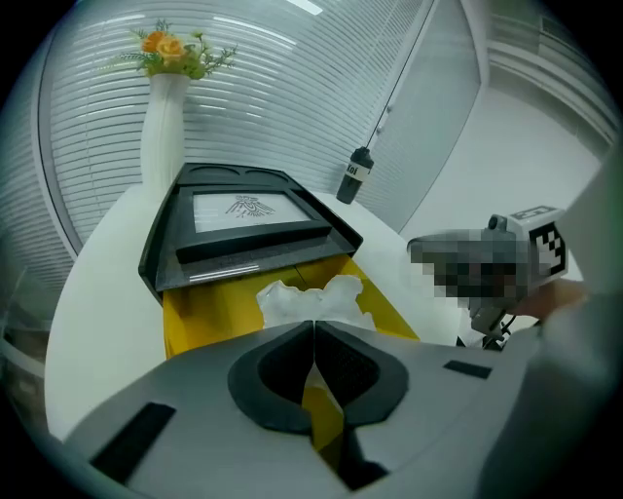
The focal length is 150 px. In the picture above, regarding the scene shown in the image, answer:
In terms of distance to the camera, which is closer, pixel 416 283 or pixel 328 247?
pixel 328 247

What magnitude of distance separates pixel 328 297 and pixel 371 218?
48.6 cm

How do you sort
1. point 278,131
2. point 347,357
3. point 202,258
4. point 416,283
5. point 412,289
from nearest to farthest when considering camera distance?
point 347,357
point 202,258
point 412,289
point 416,283
point 278,131

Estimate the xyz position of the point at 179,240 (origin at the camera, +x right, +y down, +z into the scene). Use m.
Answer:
(-0.092, -0.006, 0.081)

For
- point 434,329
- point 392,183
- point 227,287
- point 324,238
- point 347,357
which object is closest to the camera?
point 347,357

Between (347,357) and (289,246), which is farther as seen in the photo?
(289,246)

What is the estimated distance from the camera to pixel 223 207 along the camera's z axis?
5.28 inches

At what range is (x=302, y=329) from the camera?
90 millimetres

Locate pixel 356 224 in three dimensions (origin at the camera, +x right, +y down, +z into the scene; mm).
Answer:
(135, -73, 430)

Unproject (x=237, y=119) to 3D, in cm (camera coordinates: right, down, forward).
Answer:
(-19.1, -32.8, 27.7)

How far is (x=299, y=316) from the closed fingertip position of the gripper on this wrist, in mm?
20

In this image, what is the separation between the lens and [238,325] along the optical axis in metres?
0.118

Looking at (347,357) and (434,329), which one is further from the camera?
(434,329)

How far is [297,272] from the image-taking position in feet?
0.625

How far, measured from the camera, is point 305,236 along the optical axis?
0.155 metres

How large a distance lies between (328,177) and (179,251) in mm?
575

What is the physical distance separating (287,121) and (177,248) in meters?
0.450

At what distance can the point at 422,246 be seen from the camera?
0.485 feet

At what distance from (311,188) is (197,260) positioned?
1.715 ft

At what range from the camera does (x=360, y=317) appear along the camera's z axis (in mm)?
114

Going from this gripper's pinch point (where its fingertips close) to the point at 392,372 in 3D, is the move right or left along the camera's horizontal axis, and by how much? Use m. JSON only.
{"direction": "right", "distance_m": 0.022}

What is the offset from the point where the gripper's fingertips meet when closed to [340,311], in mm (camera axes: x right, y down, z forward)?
(15, -2, 4)

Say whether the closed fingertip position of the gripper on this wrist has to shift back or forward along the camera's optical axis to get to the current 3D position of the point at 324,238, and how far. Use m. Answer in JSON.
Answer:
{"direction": "forward", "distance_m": 0.063}

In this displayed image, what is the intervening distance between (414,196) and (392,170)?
20.66 inches

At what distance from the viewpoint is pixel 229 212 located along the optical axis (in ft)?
0.427

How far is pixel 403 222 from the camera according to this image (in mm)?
1276

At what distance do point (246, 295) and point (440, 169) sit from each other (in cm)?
166.8
